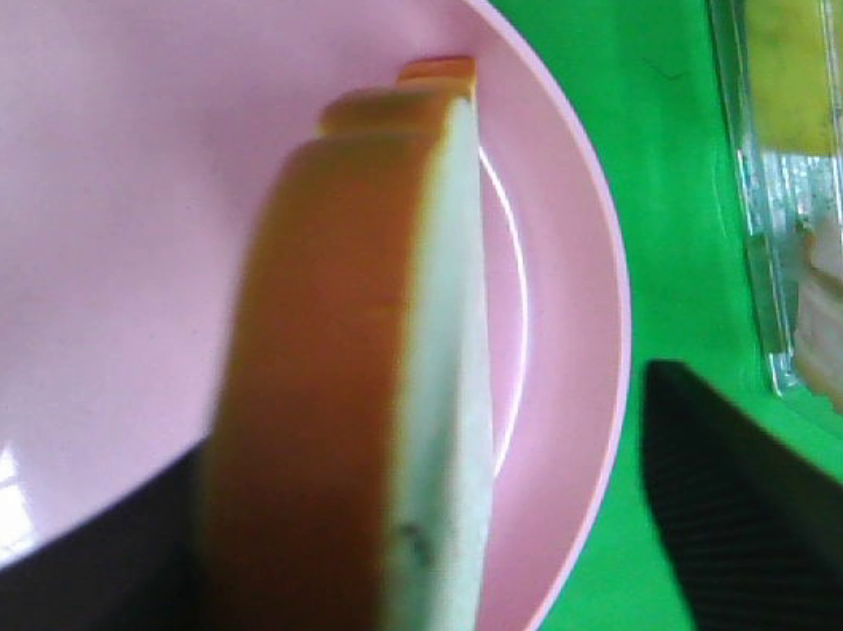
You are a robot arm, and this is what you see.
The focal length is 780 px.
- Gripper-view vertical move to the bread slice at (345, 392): Up.
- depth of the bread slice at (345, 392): 6 centimetres.
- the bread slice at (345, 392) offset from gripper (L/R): Left by 1 centimetre.
